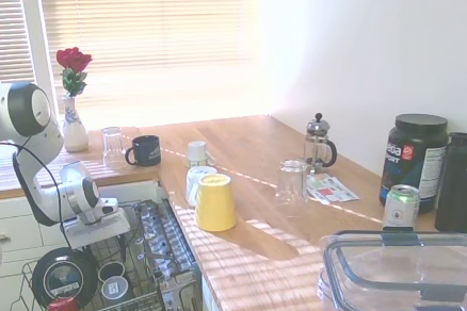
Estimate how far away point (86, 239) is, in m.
1.27
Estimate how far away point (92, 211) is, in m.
1.22
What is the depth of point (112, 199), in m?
1.26
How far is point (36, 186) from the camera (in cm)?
104.0
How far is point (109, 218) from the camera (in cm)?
125.2
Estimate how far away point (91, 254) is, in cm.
129.2
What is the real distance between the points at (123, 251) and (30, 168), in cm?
44.1
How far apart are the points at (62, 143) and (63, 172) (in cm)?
22.6
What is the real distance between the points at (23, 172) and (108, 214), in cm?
32.0
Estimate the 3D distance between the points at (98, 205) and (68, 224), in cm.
11.9
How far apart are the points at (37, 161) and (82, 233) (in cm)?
36.7
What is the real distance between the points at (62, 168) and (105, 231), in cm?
23.3
